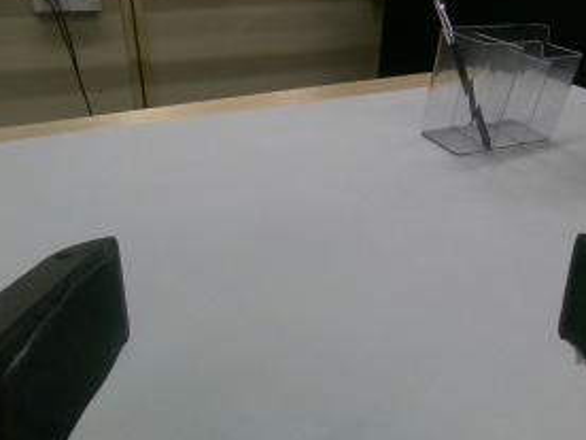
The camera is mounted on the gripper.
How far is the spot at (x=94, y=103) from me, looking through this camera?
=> 145.3 cm
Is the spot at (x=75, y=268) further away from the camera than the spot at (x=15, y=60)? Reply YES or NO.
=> NO
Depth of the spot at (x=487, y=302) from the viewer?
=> 26.2 cm
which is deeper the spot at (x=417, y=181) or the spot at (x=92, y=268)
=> the spot at (x=417, y=181)
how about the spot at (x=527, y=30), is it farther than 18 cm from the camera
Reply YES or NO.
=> YES
